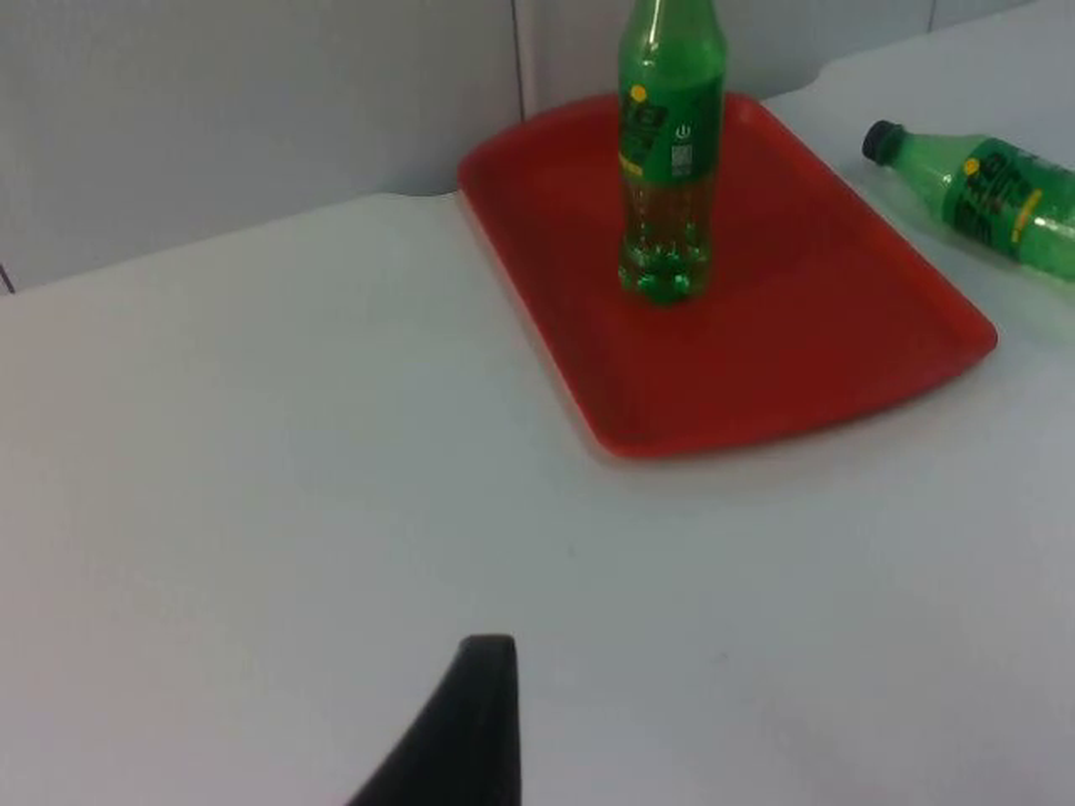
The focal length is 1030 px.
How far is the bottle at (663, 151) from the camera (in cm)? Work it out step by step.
True size ≈ 5.7 cm
Opposite edges: (620, 151), (718, 151)
Size in the image = 718 - 620 = 98 px
Distance = focal length × true size / size in the image = 1030 × 5.7 / 98 = 59.9 cm
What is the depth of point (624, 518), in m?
0.555
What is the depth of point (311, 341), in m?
0.672
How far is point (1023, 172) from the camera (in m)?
0.667
